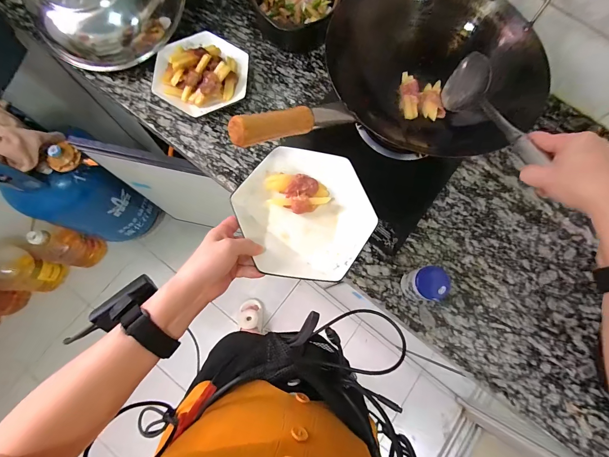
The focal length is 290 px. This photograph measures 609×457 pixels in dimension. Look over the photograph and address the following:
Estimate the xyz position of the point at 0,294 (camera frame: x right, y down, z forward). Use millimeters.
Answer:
(-1154, 251, 1111)

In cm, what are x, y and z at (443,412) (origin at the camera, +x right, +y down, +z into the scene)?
(60.8, 80.2, 128.1)

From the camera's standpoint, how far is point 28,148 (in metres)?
0.74

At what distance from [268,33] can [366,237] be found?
579mm

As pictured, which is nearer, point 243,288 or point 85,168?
point 85,168

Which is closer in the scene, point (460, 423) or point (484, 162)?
point (484, 162)

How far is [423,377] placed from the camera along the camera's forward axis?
4.258ft

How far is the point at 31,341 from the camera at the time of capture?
1256 millimetres

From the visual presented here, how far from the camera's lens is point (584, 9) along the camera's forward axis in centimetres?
50.3

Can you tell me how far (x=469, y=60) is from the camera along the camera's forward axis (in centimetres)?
53.0

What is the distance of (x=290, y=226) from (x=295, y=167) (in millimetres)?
92

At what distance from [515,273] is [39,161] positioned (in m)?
1.16

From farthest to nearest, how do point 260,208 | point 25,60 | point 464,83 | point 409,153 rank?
point 25,60, point 409,153, point 464,83, point 260,208

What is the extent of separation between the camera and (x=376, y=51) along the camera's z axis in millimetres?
565

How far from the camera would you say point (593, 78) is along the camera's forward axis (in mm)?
559

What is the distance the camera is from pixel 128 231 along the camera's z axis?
1181mm

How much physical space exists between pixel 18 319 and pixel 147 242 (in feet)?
1.85

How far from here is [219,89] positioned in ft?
1.96

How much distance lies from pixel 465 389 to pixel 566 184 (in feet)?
4.43

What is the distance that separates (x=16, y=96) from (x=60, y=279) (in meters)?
0.82

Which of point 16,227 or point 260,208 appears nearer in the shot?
point 260,208

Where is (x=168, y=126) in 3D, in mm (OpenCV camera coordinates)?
(-290, -218, 626)

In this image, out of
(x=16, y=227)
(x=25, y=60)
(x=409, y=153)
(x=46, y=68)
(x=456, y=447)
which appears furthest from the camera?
(x=456, y=447)
